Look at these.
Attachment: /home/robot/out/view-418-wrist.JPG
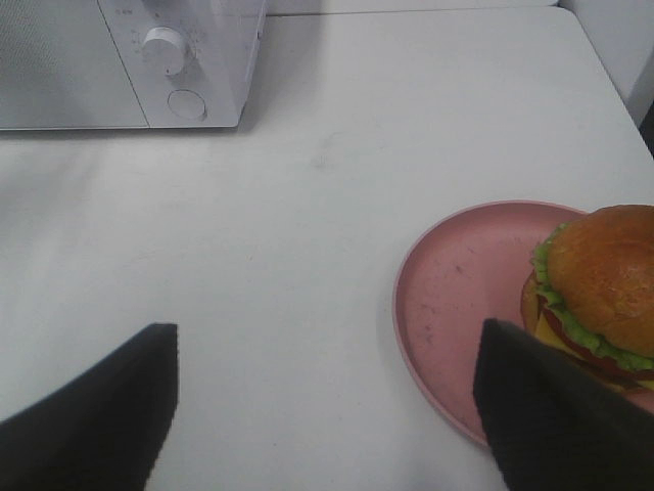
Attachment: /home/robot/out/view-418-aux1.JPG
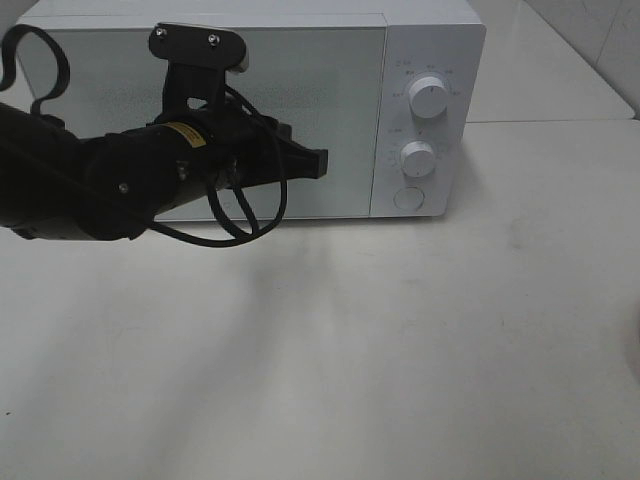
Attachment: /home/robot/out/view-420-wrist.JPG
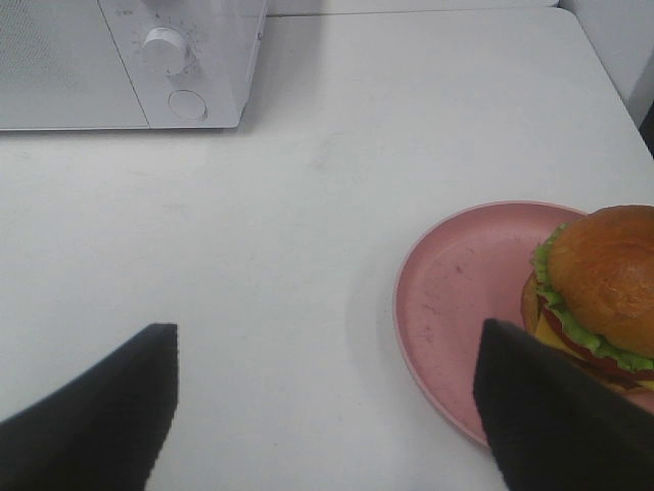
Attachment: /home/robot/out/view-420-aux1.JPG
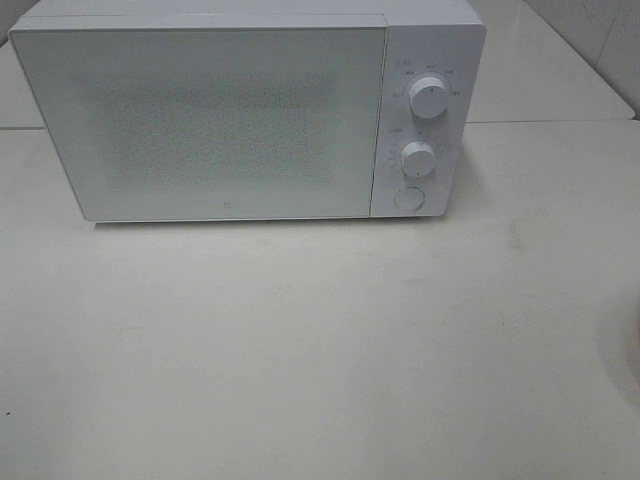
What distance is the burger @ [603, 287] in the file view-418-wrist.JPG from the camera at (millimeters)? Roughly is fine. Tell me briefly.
266 mm from the camera.

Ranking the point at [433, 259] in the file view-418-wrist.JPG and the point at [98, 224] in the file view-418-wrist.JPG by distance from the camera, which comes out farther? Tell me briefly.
The point at [98, 224] in the file view-418-wrist.JPG is the more distant one.

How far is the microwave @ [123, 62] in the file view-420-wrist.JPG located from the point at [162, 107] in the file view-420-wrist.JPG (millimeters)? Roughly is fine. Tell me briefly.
About 55 mm apart.

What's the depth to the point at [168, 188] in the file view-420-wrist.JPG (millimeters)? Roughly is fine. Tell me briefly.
That's 494 mm.

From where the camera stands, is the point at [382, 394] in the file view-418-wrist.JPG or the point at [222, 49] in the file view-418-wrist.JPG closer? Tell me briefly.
The point at [382, 394] in the file view-418-wrist.JPG, it seems.

